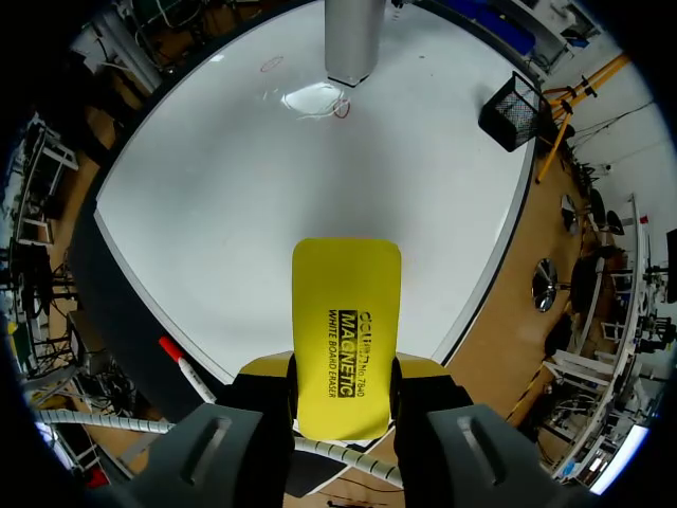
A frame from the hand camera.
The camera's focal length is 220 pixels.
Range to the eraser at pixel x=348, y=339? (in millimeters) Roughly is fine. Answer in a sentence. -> Along the camera's viewing axis, the eraser at pixel x=348, y=339 is 87 millimetres out.
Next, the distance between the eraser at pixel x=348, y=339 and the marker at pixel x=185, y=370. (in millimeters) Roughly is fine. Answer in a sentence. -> In the real scene, the eraser at pixel x=348, y=339 and the marker at pixel x=185, y=370 are separated by 247 millimetres, point to point.
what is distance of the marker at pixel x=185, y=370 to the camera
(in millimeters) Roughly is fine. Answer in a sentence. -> The marker at pixel x=185, y=370 appears at a camera distance of 196 millimetres.
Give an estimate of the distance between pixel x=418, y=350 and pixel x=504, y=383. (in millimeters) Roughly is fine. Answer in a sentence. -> Measured in 3D, the distance from pixel x=418, y=350 to pixel x=504, y=383 is 188 millimetres.
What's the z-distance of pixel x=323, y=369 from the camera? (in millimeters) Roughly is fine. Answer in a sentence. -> As far as I can tell, pixel x=323, y=369 is 86 millimetres from the camera.
